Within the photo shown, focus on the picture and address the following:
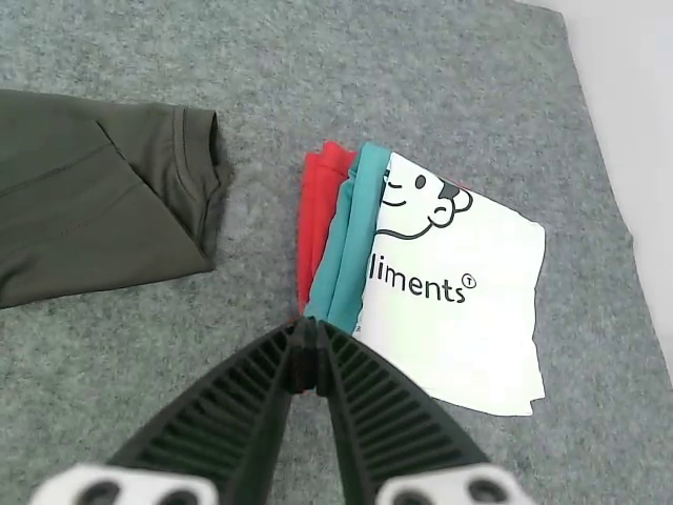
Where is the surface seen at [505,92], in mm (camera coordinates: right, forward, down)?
(167, 501, -170)

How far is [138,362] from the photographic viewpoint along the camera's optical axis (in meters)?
0.290

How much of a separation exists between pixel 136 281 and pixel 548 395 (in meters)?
0.331

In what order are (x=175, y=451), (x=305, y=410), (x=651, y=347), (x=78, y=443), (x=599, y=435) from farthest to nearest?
(x=651, y=347) > (x=599, y=435) > (x=305, y=410) > (x=78, y=443) > (x=175, y=451)

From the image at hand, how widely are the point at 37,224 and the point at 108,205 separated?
1.65 inches

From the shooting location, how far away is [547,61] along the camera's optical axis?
54.6 cm

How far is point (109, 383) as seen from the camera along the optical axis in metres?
0.281

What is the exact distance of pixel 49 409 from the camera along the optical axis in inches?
10.45

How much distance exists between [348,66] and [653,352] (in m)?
0.394

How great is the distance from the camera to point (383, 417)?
0.312 feet

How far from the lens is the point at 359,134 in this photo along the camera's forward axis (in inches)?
16.13

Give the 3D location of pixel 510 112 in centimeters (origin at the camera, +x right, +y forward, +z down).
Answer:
(17.0, 49.4, -14.6)

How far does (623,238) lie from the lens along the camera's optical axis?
0.490m

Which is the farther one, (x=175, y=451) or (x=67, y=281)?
(x=67, y=281)

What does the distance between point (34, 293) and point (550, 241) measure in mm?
417

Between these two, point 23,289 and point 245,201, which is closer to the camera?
point 23,289

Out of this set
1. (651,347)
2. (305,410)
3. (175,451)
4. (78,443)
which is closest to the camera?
(175,451)

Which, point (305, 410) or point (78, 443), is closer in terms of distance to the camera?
point (78, 443)

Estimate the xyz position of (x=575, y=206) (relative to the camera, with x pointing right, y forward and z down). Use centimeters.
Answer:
(23.1, 48.1, -4.7)

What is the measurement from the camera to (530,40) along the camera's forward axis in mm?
548

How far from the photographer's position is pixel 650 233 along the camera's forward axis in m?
0.475

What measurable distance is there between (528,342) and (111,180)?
0.318 meters

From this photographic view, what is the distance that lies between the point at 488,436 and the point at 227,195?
0.878ft
